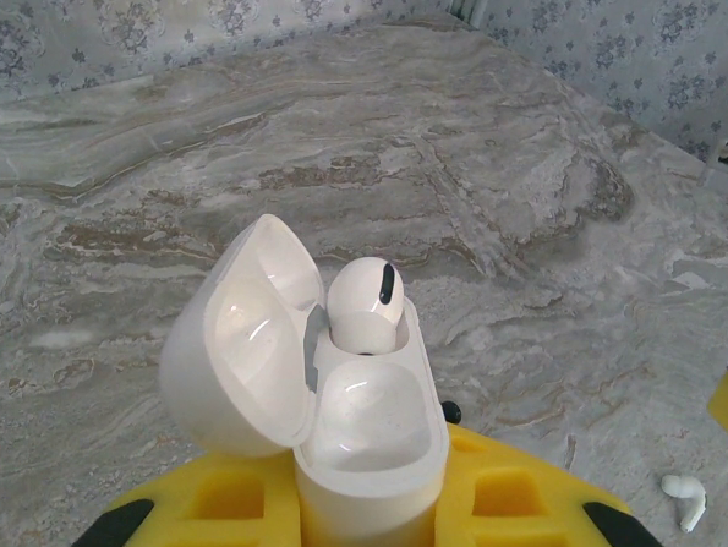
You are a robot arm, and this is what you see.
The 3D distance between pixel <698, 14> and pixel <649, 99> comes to 11 cm.
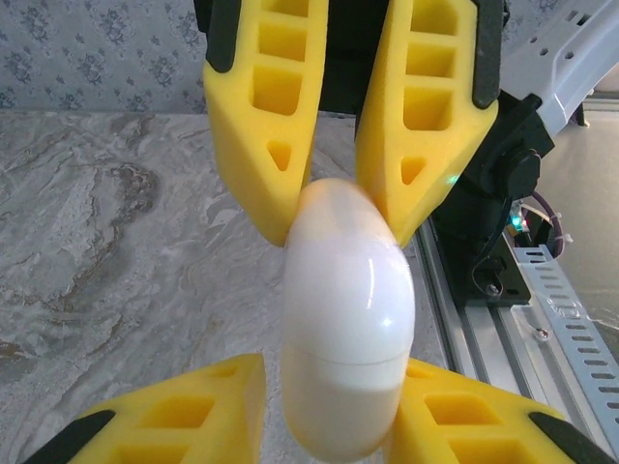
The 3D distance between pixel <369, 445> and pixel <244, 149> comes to 6 cm.
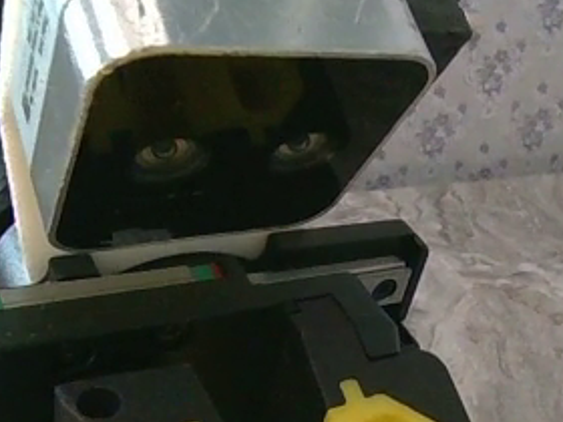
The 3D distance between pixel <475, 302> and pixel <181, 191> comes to 51 cm.
